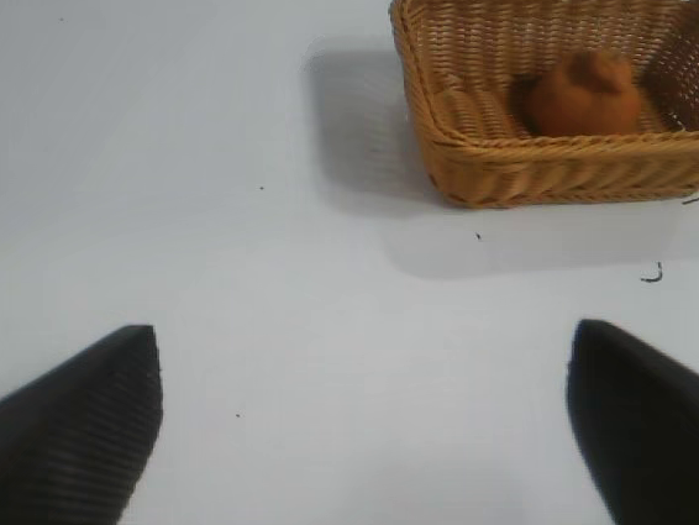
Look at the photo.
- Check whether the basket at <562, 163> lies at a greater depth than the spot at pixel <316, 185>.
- no
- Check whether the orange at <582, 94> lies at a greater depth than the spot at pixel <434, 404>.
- yes
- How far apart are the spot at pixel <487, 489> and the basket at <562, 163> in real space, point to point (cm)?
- 20.5 cm
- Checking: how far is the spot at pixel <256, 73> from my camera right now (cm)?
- 56.1 cm
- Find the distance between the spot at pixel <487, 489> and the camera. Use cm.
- 35.6 cm
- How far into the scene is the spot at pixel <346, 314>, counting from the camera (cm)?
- 41.6 cm
